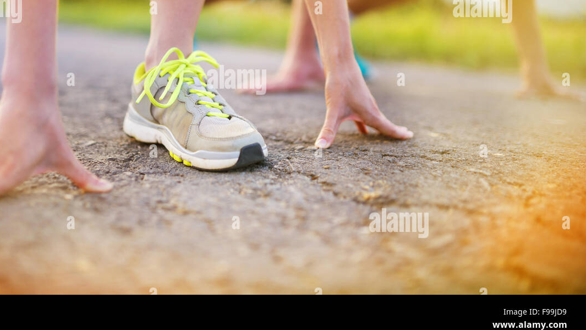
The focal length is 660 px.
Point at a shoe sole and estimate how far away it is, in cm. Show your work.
Pixel: (185, 155)
Edges: (122, 125), (261, 161)
Span in pixels = sqrt((261 - 122)**2 + (161 - 125)**2) = 144 px
True span ~ 20.0 cm
Depth = focal length * true span / span in pixels = 660 * 20.0 / 144 = 91.7 cm
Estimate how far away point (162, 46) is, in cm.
101.4
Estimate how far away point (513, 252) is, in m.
0.706
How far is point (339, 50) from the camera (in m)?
1.027
